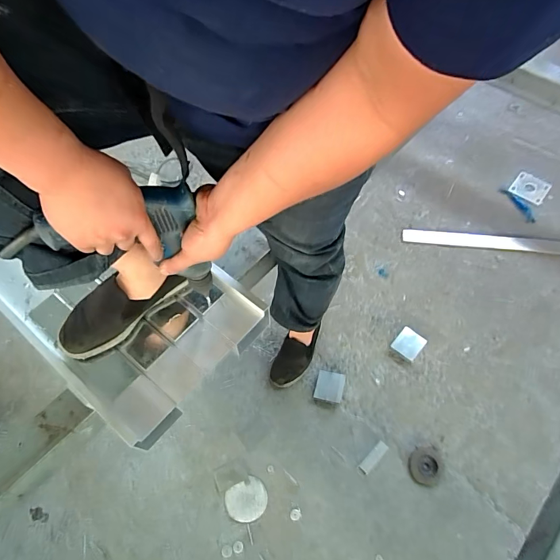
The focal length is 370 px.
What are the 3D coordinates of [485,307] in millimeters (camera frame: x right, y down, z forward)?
(696, 106, 1280)

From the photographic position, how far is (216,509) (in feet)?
3.057

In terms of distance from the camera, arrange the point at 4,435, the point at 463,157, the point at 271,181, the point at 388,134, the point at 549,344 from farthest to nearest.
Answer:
the point at 463,157, the point at 549,344, the point at 4,435, the point at 271,181, the point at 388,134

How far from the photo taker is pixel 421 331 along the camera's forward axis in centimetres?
123.0

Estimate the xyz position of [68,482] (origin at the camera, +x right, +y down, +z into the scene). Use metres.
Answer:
(-0.608, 0.582, 0.957)

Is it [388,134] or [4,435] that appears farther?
[4,435]

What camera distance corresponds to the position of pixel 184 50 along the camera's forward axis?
0.285m

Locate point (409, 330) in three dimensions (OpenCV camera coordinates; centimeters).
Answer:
(42.0, 17.5, 120.9)

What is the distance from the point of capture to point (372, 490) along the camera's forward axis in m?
0.966

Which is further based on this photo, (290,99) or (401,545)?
(401,545)

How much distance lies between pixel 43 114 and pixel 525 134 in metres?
1.890

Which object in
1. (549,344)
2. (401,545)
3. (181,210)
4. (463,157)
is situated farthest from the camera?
(463,157)

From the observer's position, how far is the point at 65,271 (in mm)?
473

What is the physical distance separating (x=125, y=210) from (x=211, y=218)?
0.314 feet

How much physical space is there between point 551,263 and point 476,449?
0.753m

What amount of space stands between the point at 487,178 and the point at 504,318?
0.627 m

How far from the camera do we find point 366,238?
140.1cm

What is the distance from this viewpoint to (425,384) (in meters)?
1.127

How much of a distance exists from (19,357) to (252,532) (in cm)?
94.1

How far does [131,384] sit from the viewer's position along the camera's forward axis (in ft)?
1.962

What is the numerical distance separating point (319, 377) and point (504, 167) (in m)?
1.175

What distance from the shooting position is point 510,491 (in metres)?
0.958

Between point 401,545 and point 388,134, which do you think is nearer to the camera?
point 388,134
